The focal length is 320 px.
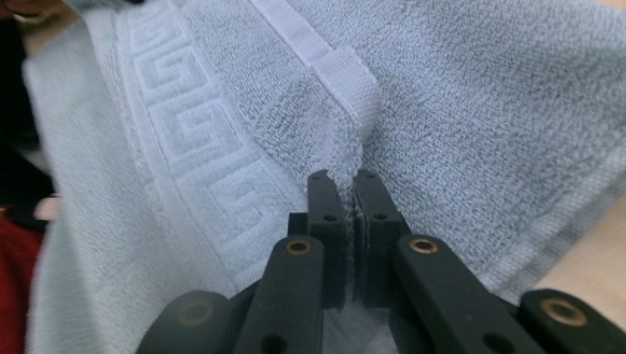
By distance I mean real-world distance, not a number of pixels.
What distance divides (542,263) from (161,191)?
13.4 centimetres

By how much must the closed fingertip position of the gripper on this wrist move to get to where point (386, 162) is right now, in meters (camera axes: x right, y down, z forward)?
(0.018, -0.012, 0.007)

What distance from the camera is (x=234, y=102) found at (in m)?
0.160

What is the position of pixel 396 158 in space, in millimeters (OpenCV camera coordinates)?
(31, -7, 119)

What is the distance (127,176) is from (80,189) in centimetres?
2.8

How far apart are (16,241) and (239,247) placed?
8.90 inches

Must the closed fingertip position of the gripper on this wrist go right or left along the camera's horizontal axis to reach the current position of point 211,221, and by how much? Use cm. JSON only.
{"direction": "left", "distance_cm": 4.4}

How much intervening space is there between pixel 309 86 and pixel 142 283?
0.328 ft

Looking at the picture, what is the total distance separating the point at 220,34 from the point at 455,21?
12.5 cm

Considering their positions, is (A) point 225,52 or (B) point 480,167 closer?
(B) point 480,167

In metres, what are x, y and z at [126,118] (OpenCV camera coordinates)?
(-0.099, -0.031, 0.169)

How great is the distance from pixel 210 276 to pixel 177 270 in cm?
1.5

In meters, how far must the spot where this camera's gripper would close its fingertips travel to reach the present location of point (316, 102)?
0.042

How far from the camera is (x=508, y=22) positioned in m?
0.126

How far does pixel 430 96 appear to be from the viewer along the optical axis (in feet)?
0.437

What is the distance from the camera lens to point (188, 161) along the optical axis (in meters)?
0.138

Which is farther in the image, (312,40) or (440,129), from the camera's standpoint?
(312,40)

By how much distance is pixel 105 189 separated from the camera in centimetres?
14.8

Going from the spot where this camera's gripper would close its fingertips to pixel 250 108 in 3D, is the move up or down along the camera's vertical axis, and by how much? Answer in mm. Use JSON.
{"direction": "up", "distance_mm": 39}

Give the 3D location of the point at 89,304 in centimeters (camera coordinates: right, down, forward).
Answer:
(-8.1, 4.7, 11.6)

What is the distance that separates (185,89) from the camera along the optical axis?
170 millimetres

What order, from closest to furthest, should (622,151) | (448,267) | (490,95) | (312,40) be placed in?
1. (448,267)
2. (622,151)
3. (490,95)
4. (312,40)

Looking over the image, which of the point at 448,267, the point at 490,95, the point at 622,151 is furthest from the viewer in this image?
the point at 490,95

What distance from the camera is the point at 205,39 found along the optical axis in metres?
0.186

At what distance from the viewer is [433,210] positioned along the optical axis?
0.102 m

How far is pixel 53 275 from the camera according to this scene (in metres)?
0.128

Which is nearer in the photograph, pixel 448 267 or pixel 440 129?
pixel 448 267
